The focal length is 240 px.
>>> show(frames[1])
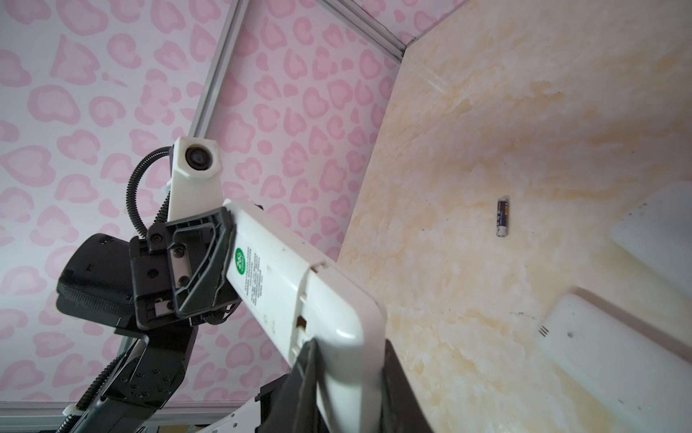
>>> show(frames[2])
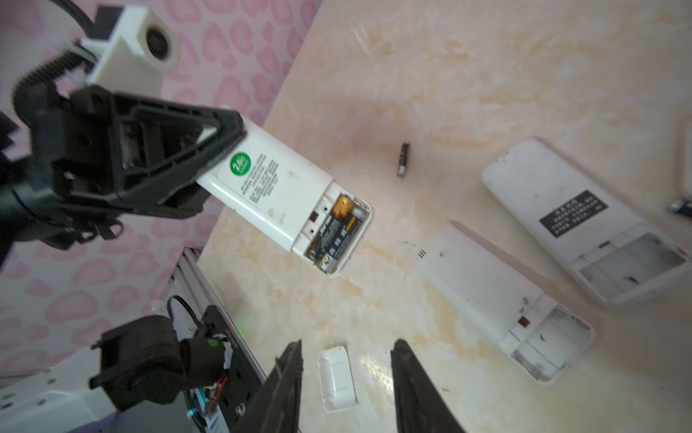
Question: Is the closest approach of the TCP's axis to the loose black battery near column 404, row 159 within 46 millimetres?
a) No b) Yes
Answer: a) No

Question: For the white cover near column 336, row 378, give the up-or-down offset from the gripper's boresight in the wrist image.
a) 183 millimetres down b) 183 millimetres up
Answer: a) 183 millimetres down

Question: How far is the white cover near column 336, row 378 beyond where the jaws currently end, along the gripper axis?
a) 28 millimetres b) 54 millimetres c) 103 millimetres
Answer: c) 103 millimetres

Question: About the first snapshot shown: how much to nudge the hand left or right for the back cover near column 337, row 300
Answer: 1 millimetre to the left

